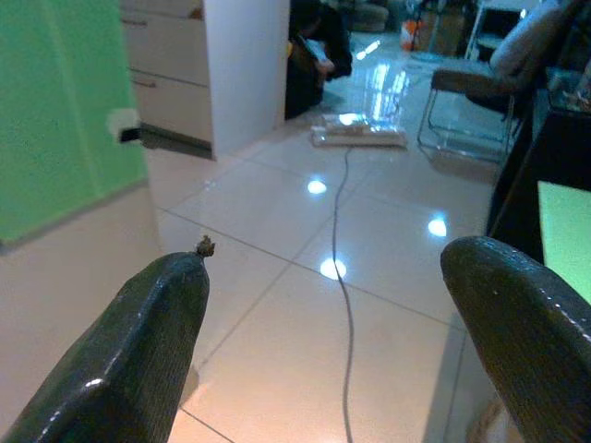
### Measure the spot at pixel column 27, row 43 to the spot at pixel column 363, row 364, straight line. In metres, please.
0.843 m

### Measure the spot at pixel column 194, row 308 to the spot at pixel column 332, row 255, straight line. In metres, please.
1.088 m

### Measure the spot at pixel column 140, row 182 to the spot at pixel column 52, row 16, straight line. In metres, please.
0.200 m

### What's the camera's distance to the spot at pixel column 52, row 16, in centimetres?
32.8 cm

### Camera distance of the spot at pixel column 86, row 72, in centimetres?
36.9 cm

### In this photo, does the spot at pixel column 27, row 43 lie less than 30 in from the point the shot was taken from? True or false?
true

